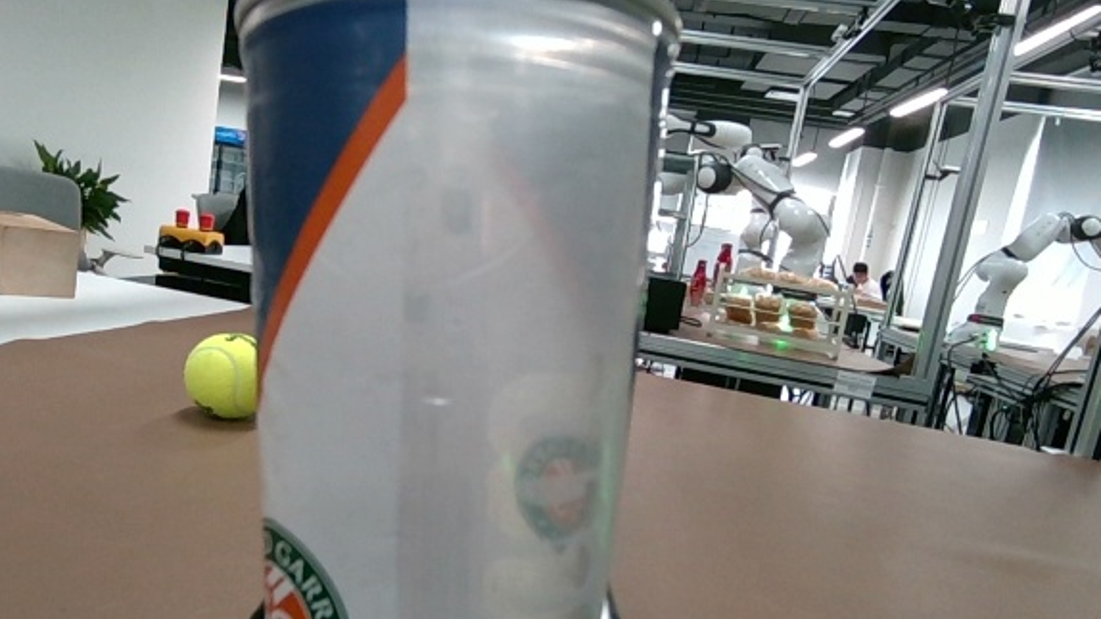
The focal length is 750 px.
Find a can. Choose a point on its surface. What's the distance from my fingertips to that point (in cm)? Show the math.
Where the fingertips would meet: pixel (446, 618), depth ≈ 16.4 cm
Can: pixel (459, 100), depth ≈ 9.2 cm
Forward = object depth - fingertip depth = 9.2 - 16.4 = -7.2 cm
Right of the fingertips ≈ 0.6 cm
Down from the fingertips ≈ -9.2 cm
Total distance = √(forward² + right² + down²) = √((-7.2)² + 0.6² + (-9.2)²) = 11.7 cm
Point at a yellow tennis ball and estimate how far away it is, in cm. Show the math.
Location: (221, 366)
Edges: (220, 334), (220, 416)
Size in pixels = 416 - 334 = 82 px
Physical size ≈ 6.3 cm
Depth = focal length · physical size / size in pixels = 750 · 6.3 / 82 = 57.6 cm
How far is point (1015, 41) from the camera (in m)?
1.45
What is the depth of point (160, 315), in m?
0.97
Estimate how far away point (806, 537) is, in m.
0.51
